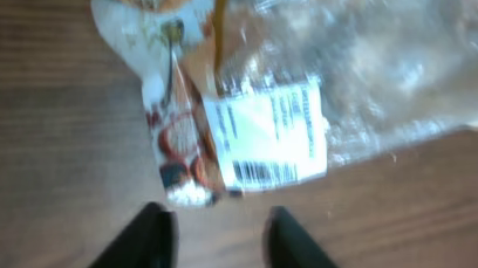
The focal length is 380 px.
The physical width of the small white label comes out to 0.038 meters.
